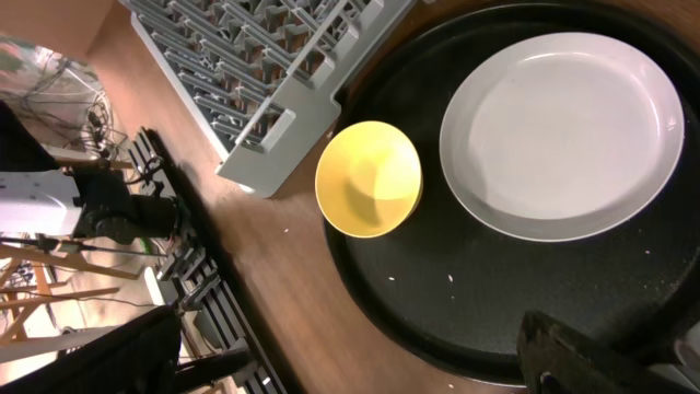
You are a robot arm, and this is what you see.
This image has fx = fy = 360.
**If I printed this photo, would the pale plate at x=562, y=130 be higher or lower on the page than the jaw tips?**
higher

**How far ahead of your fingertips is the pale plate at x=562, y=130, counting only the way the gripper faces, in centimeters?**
approximately 24.8 cm

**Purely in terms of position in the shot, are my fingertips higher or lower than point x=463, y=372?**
higher

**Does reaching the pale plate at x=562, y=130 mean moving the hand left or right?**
right

